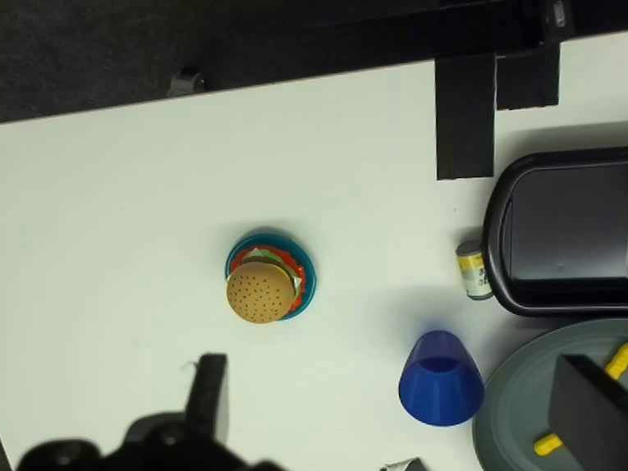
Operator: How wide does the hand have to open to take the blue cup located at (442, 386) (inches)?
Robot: Maybe 3.1 inches.
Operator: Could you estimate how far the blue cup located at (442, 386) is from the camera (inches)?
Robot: The depth is 22.4 inches.
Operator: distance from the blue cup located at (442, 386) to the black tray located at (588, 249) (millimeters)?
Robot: Straight line: 185 millimeters.
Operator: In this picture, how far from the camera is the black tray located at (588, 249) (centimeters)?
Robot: It's about 55.9 centimeters away.
